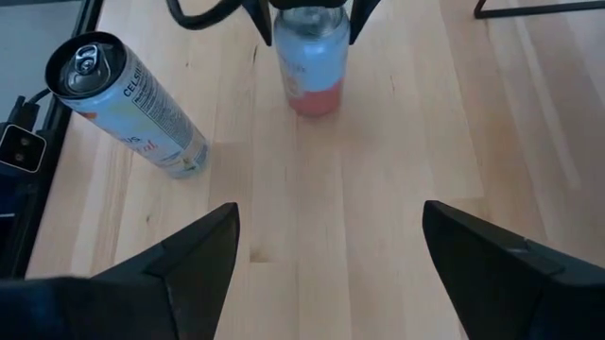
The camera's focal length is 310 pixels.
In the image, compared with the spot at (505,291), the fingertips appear higher.
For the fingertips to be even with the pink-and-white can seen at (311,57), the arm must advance 171 millimeters.
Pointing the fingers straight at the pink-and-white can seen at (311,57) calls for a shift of 3 millimeters to the left and 55 millimeters up.
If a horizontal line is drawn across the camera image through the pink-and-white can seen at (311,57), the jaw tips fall below it.
